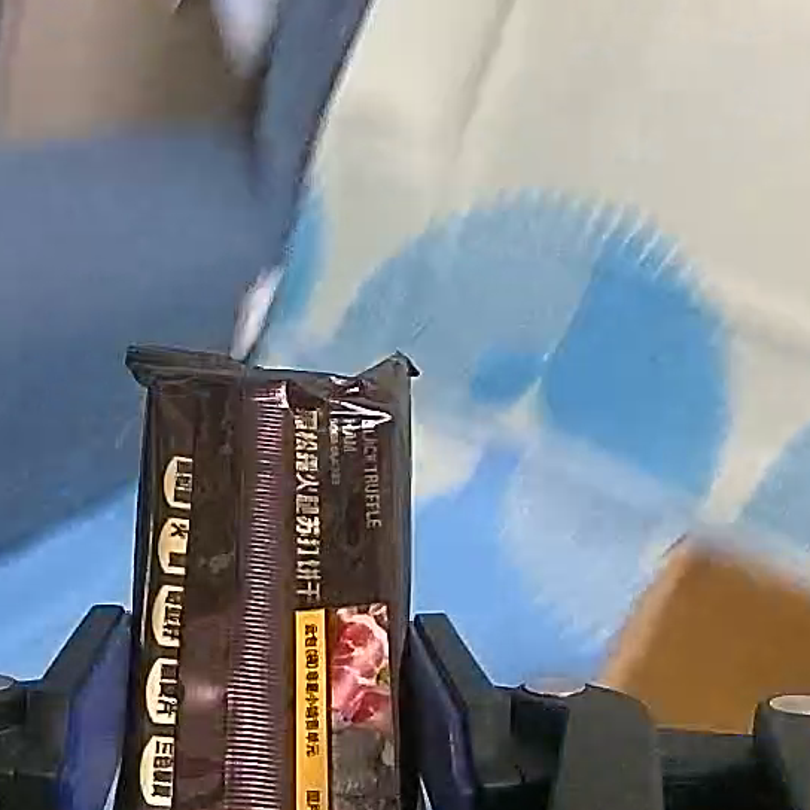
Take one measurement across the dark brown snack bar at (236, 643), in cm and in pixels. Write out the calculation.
Actual span ≈ 2.9 cm
Endpoints: (136, 642), (405, 647)
Apparent span = √((405 - 136)² + (647 - 642)²) = 269 px
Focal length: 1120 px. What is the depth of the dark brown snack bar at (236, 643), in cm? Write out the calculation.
Distance from the camera = focal length · actual span / apparent span = 1120 · 2.9 / 269 = 12.1 cm
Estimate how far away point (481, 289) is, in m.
0.732
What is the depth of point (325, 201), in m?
0.757
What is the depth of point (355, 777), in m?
0.107
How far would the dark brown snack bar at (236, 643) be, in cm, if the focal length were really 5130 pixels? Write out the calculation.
Distance from the camera = focal length · actual span / apparent span = 5130 · 2.9 / 269 = 55.3 cm
